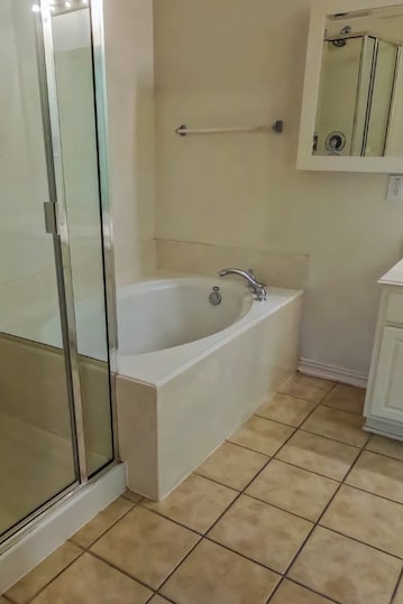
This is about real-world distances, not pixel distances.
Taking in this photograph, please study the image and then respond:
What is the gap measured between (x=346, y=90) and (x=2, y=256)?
6.02ft

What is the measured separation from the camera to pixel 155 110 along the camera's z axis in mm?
3083

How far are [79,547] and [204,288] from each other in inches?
65.5

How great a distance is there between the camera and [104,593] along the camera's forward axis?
145 cm

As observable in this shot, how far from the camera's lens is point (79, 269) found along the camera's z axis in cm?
184

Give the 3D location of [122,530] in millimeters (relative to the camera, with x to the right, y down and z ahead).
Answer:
(-287, 837, 1715)

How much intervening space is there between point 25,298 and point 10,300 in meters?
0.13

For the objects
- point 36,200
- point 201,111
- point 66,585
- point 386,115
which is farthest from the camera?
point 201,111

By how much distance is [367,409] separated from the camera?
2.33m

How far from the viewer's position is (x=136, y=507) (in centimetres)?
184

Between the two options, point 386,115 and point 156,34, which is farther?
point 156,34

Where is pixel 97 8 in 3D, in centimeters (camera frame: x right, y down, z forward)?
(-34, -94, 165)

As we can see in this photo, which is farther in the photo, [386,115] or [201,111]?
[201,111]

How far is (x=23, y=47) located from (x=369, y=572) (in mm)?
2243

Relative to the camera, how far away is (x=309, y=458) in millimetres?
2158

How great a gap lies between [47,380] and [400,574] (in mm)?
1475

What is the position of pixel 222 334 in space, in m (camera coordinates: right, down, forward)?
(0.09, 0.16, 2.22)

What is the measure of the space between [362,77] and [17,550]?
2.50 meters

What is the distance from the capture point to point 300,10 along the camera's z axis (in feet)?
8.46

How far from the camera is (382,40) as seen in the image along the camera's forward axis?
240 centimetres

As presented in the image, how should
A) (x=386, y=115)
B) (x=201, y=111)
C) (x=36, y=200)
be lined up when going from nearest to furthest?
(x=36, y=200) < (x=386, y=115) < (x=201, y=111)

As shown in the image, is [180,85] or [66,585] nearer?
[66,585]

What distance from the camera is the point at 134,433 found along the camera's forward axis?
1847 millimetres
